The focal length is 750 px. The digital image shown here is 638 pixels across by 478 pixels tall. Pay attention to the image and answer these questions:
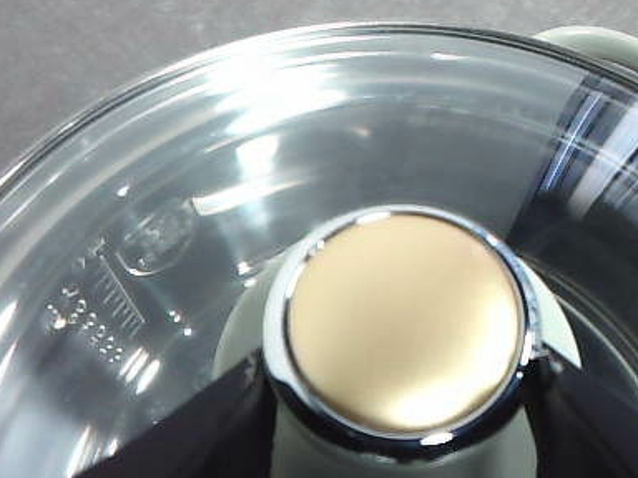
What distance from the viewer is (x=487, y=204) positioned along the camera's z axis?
0.749 feet

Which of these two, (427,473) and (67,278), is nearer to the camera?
(427,473)

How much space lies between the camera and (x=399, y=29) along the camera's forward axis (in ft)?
0.75

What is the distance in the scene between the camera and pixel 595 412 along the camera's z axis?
9.9cm

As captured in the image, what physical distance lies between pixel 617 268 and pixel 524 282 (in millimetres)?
113

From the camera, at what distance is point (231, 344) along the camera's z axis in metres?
0.15

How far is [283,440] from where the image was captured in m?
0.12

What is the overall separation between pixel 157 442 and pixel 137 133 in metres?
0.13

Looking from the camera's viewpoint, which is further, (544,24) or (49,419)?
(544,24)

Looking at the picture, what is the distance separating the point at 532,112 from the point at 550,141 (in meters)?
0.01

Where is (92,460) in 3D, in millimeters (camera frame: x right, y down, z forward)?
(-62, 61, 218)

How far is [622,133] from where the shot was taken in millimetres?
207

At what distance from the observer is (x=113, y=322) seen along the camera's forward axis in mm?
222

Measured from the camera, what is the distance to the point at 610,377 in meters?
0.22

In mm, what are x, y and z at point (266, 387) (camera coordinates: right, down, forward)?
(-8, 23, 119)

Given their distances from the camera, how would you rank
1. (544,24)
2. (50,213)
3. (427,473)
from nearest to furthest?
(427,473) < (50,213) < (544,24)

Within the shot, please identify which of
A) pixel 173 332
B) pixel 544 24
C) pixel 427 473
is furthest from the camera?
pixel 544 24

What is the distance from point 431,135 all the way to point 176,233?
0.08 meters

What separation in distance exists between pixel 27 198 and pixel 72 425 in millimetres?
63

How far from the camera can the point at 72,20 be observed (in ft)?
1.40

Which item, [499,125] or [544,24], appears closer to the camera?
[499,125]

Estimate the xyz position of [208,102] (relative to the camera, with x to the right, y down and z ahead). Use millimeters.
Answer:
(-32, -40, 222)

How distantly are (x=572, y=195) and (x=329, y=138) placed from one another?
75 millimetres
